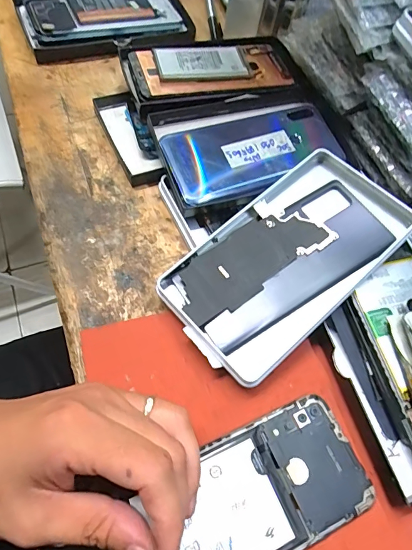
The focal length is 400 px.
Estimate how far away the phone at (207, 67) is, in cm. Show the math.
Edges: (125, 76), (284, 63)
Physical size parallel to the image plane ~ 15.5 cm
Size in pixels = sqrt((284 - 125)**2 + (76 - 63)**2) = 160 px
Distance from the camera = focal length * physical size / size in pixels = 400 * 15.5 / 160 = 38.8 cm
